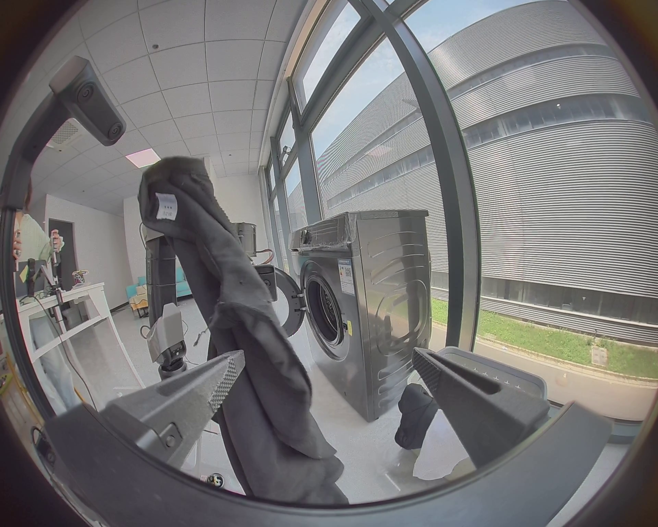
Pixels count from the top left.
lens-to-point at (351,288) distance:
0.542 m
camera proximity the point at (241,115) vs the point at (427,300):
the point at (427,300)
distance from camera to the point at (293,199):
3.083 m
depth to the point at (321,375):
1.002 m
the point at (462,216) camera distance:
0.557 m
